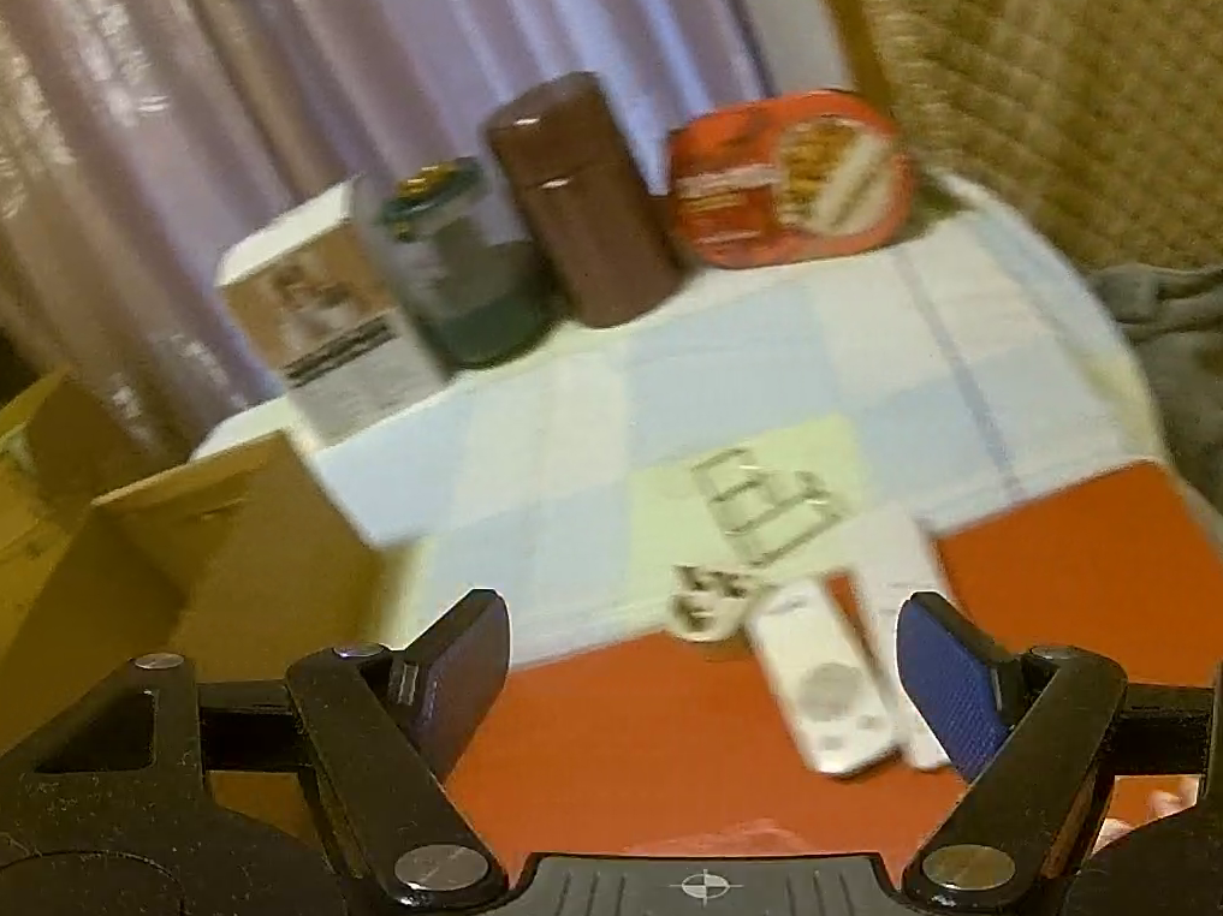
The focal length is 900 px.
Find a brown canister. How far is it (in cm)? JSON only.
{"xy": [582, 192], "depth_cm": 69.9}
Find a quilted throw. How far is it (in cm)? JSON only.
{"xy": [1097, 52], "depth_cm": 69.9}
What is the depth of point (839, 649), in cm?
40.7
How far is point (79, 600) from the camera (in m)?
0.537
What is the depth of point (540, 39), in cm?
148.6
